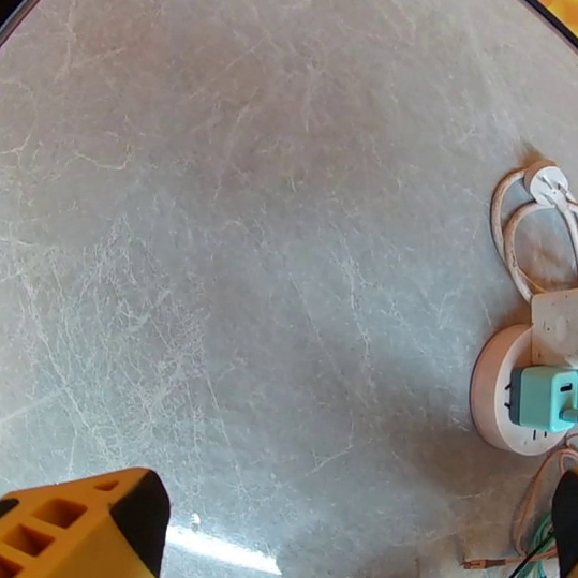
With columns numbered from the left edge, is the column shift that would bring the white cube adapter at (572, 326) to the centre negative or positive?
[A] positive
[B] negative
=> B
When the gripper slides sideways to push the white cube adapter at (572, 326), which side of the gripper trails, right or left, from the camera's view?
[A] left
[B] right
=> A
